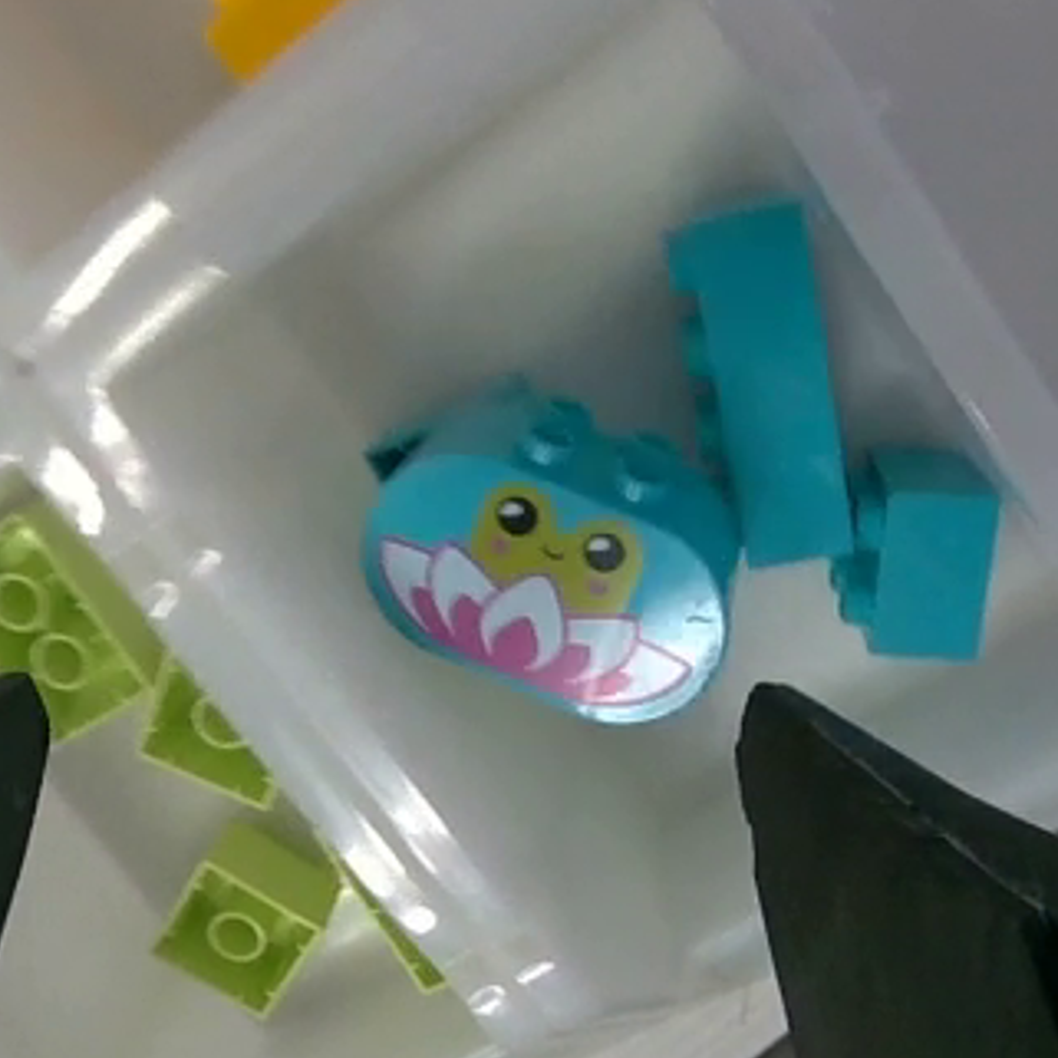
Compared with the left side of the image, does the right side show more or less of the teal lego at (914, 578)? Return JSON. Answer: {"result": "more"}
In standard image coordinates, where y grows downward, which of the teal lego at (914, 578) or the lime green brick at (255, 908) has the larger y value? Return JSON. Answer: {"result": "the lime green brick"}
In a copy of this image mirrored left-to-right, is the lime green brick at (255, 908) to the left or right of the teal lego at (914, 578)? Return JSON. Answer: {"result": "right"}
